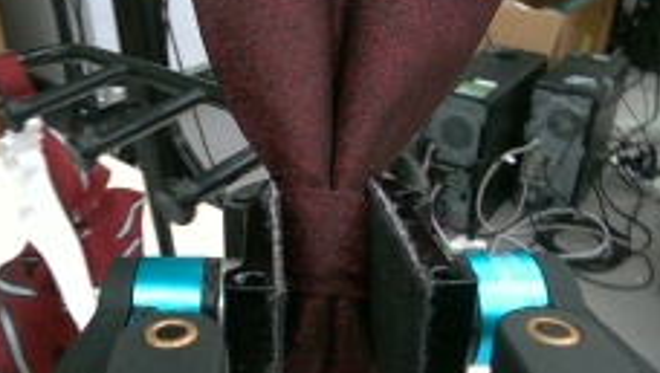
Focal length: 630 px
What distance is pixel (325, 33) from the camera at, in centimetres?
~10 cm

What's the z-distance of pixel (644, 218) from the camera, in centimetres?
~169 cm

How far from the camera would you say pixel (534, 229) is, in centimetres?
~162 cm

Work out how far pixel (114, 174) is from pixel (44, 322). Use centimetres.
~33 cm

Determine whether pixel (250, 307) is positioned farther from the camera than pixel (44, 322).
no

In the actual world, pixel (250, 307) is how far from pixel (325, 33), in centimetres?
~5 cm

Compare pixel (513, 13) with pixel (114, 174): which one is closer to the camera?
pixel (114, 174)

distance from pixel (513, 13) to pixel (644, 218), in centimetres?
~93 cm

